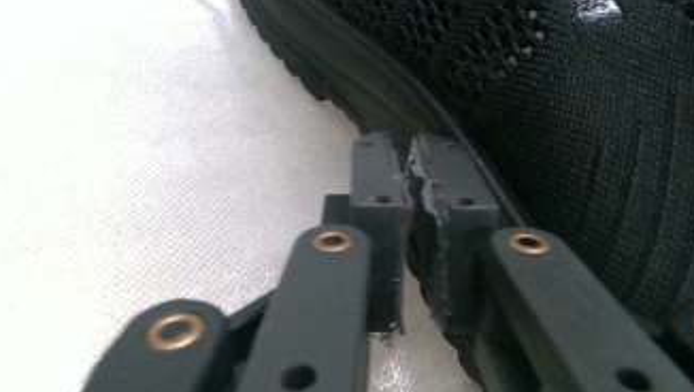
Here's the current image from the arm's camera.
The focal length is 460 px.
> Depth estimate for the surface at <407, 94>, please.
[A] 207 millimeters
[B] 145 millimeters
B
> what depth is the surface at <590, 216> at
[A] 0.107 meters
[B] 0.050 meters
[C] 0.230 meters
A
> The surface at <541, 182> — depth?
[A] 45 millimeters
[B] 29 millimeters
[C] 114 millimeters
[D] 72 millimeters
C
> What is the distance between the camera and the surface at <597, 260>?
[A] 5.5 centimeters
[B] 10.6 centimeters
B
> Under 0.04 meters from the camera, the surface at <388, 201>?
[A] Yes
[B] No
B
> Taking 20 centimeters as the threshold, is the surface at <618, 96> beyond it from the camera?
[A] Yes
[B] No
B
